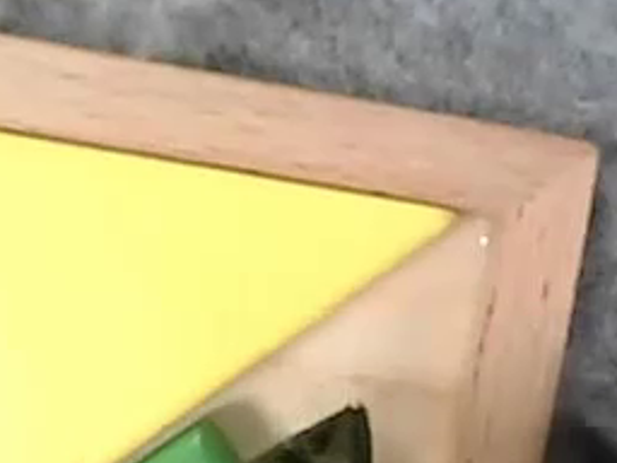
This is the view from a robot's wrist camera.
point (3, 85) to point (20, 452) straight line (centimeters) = 4.0
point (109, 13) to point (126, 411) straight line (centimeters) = 4.5
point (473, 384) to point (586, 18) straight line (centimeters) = 4.4
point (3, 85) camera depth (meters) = 0.122
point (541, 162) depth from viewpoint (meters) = 0.121
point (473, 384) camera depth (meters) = 0.124
